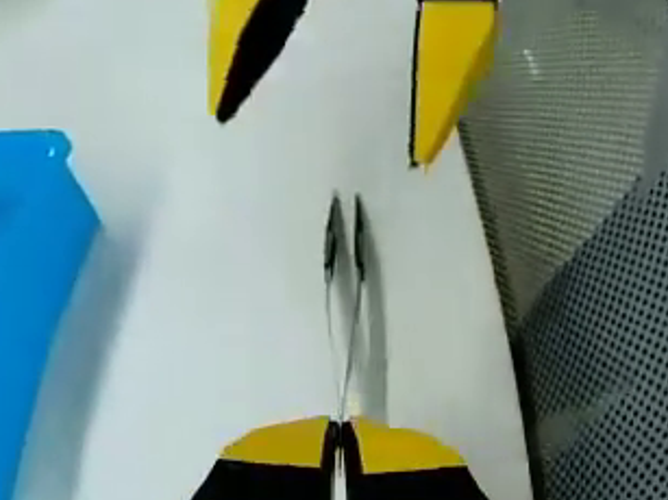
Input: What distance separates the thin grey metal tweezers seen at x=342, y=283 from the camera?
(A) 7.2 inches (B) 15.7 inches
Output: A
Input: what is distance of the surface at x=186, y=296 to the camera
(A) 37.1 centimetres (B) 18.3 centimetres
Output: B
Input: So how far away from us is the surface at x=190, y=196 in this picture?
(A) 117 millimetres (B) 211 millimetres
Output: B
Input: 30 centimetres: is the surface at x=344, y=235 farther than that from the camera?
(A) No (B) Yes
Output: A
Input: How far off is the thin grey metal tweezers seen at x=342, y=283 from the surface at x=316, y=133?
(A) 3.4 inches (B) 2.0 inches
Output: A
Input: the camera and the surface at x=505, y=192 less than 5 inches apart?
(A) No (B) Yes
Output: A
